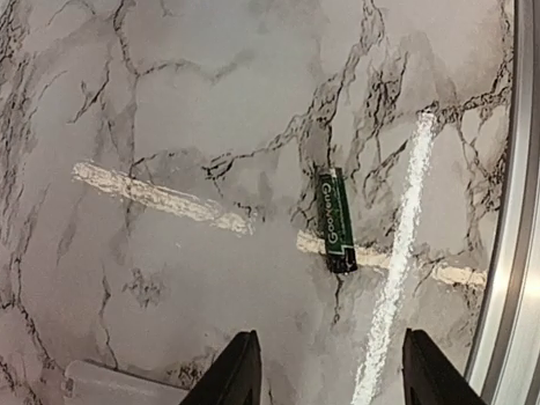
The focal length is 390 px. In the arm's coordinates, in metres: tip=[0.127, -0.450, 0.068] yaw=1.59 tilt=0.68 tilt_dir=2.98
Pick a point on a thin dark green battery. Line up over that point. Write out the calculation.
Thin dark green battery: pixel (334, 219)
Going straight down, the gripper lands at: (312, 313)
Error right in the picture ≈ 0.009 m
Error up in the picture ≈ 0.039 m
Picture right, in the arm's axes = (cos(yaw), sin(yaw)) = (cos(1.59), sin(1.59)) = (-0.019, 1.000)
Picture up, in the arm's axes = (-sin(yaw), cos(yaw)) = (-1.000, -0.019)
Move = error right × picture right + error up × picture up = 0.009 × (-0.019, 1.000) + 0.039 × (-1.000, -0.019) = (-0.039, 0.008) m
New position = tip + move = (0.127, -0.450) + (-0.039, 0.008) = (0.088, -0.442) m
Length of the move = √((-0.039)² + 0.008²) = 0.040 m
Already lined up (within 0.02 m)? 0.040 ≥ 0.02, so no
